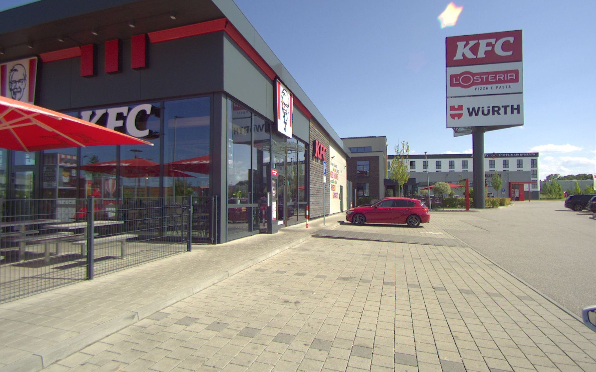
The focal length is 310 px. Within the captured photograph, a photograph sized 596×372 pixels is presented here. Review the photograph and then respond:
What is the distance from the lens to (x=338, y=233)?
35.1 feet

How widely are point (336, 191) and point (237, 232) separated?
1732 centimetres

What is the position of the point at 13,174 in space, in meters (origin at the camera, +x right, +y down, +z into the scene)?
(-10.36, -0.49, 11.04)

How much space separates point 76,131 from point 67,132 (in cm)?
27

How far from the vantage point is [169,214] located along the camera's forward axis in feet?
48.8

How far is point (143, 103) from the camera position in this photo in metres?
9.05

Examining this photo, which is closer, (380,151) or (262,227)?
(262,227)

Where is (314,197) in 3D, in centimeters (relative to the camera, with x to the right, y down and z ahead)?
(86, 49, 1817)

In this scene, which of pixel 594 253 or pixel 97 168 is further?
pixel 97 168

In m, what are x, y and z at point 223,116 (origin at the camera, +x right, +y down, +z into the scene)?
(-2.15, -1.93, 8.51)

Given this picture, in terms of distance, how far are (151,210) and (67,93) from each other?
27.8ft

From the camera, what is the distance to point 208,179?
848 centimetres

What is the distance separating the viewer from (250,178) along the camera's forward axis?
10.2 metres

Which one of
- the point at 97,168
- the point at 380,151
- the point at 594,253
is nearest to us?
the point at 594,253

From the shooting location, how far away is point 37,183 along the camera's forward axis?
10516 millimetres

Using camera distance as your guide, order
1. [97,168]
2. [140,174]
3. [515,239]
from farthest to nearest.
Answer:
[140,174], [97,168], [515,239]

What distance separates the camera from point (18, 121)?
6524mm

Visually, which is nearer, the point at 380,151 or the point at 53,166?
the point at 53,166

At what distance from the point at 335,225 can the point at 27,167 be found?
12.2m

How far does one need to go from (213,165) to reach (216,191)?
694 millimetres

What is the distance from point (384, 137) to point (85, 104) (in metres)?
38.6

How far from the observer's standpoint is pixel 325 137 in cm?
2096

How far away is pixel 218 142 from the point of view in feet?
27.9
